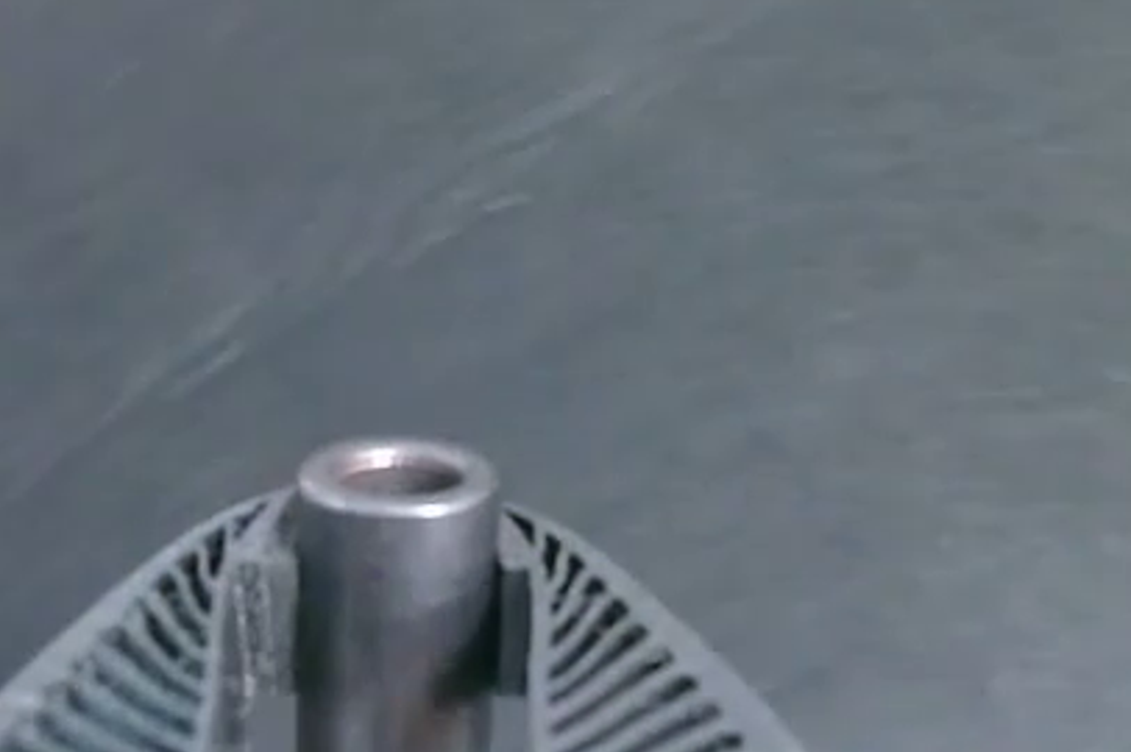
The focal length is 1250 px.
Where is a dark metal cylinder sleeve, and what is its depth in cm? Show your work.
Pixel: (385, 647)
Endpoints: (293, 651), (494, 651)
Size in the image = 494 - 293 = 201 px
Actual size ≈ 2.0 cm
Depth = focal length × actual size / size in the image = 1250 × 2.0 / 201 = 12.4 cm
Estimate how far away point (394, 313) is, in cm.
28.2
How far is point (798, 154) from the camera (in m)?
0.297
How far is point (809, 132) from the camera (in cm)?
30.0
